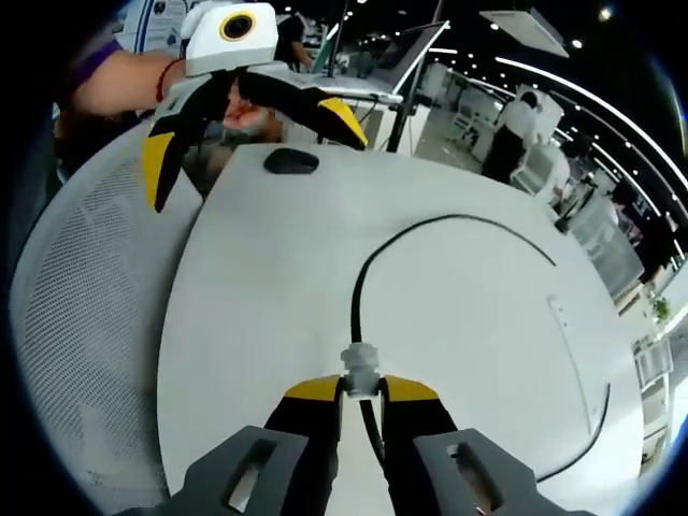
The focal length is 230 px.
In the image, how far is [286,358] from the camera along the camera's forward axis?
182 mm

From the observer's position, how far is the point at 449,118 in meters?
3.736

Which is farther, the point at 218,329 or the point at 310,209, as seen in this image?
the point at 310,209

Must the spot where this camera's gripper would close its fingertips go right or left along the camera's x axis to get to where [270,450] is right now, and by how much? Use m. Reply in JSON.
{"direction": "left", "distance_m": 0.030}

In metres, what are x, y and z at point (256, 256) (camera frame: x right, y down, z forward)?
(-0.112, -0.013, 0.243)

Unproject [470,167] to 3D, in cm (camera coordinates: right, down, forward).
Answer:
(175.2, -153.2, 290.4)

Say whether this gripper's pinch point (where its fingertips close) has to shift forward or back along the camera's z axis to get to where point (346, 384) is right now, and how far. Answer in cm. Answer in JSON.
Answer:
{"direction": "back", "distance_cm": 2.1}

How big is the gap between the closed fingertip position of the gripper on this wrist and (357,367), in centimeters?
2.2

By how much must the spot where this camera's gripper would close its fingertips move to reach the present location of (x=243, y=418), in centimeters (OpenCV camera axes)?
(-9.5, 6.1, 1.4)

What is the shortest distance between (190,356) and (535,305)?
18.75 inches

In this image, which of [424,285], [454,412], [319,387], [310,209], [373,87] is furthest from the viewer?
[373,87]

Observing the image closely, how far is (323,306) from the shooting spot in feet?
0.731

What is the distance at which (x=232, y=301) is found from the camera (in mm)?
203

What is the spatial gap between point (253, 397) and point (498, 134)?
380.7cm

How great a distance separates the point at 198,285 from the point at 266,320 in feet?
0.294

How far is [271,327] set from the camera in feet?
0.647

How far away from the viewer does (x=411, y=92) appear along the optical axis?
47.1 centimetres

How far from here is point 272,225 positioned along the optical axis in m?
0.278

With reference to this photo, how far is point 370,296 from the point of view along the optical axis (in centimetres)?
24.2

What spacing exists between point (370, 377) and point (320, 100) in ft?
0.608

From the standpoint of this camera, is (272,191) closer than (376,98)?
Yes

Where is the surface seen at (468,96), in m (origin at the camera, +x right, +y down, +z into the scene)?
(2.339, -3.551, 3.269)

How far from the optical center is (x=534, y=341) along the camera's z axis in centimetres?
24.6

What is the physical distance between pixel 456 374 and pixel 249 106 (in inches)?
13.37

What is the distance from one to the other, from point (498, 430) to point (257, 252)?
1.120 ft

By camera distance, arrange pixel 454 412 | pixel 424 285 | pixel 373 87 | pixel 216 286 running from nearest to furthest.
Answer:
pixel 454 412
pixel 216 286
pixel 424 285
pixel 373 87

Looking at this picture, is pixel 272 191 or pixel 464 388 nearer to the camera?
pixel 464 388
